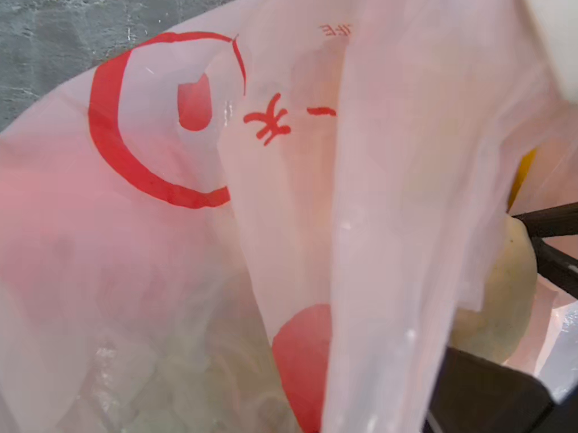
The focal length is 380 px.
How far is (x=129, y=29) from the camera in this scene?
19.8 cm

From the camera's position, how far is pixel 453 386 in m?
0.077

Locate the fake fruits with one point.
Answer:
[186,425]

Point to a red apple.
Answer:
(51, 248)

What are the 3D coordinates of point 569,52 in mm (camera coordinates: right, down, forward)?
(42, -23, 54)

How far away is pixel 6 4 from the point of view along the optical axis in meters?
0.194

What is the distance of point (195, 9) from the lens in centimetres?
20.2

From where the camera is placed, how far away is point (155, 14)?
200mm

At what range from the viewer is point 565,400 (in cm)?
6.1

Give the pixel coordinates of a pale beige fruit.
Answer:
(500, 302)

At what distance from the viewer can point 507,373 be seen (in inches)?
2.84

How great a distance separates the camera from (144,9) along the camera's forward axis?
20.0 cm
